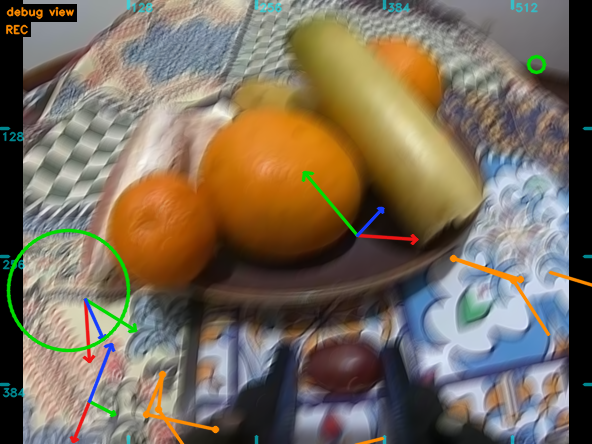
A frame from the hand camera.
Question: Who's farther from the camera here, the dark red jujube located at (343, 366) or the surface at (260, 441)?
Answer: dark red jujube located at (343, 366)

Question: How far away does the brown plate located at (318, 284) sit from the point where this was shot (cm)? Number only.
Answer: 12.1

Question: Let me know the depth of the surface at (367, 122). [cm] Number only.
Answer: 12.4

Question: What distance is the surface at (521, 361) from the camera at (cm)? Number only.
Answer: 11.1

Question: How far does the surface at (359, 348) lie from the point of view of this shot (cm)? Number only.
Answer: 11.2

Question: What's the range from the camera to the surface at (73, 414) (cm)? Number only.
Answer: 10.3

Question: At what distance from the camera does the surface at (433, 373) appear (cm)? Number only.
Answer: 11.3

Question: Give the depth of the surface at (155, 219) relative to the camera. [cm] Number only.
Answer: 10.1

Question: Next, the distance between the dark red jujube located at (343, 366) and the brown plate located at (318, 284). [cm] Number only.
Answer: 2.9

